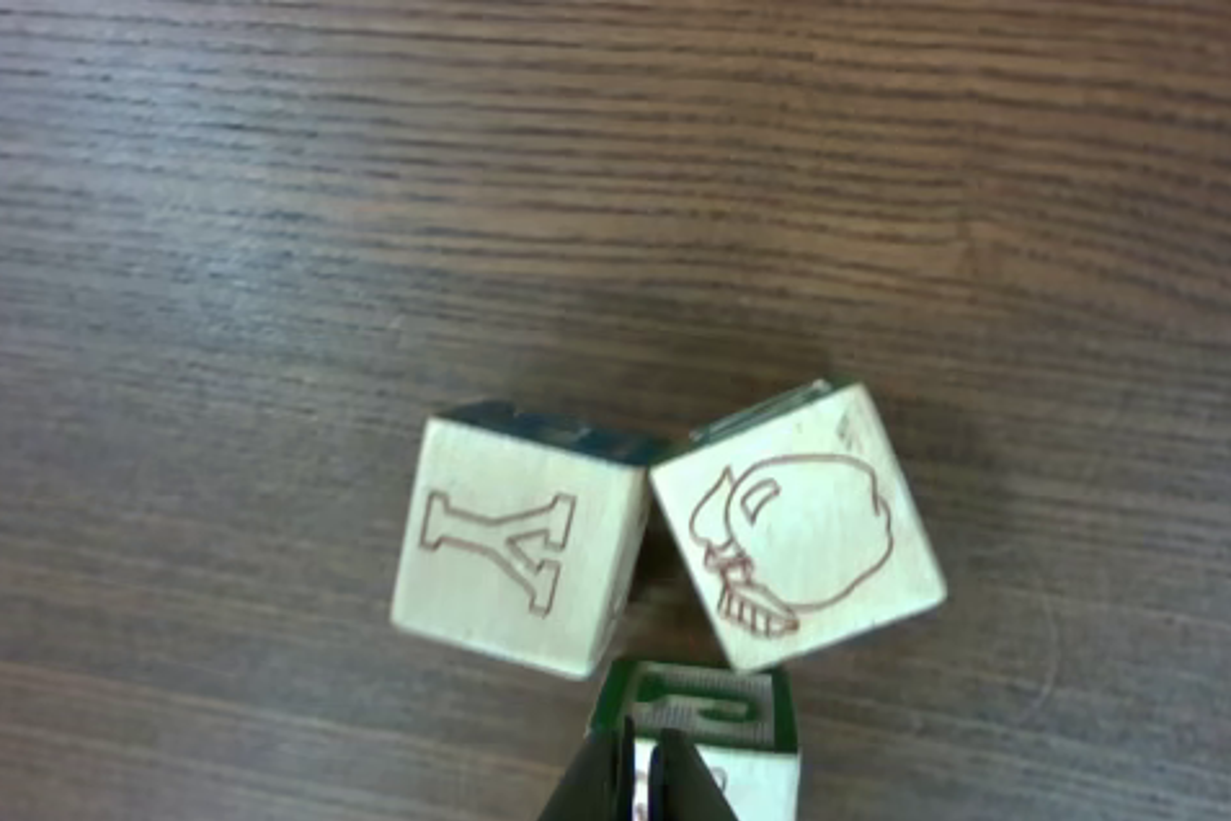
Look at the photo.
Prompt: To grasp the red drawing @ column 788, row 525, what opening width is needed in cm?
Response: 2.4 cm

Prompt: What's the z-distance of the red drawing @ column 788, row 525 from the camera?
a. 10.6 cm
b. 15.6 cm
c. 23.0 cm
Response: a

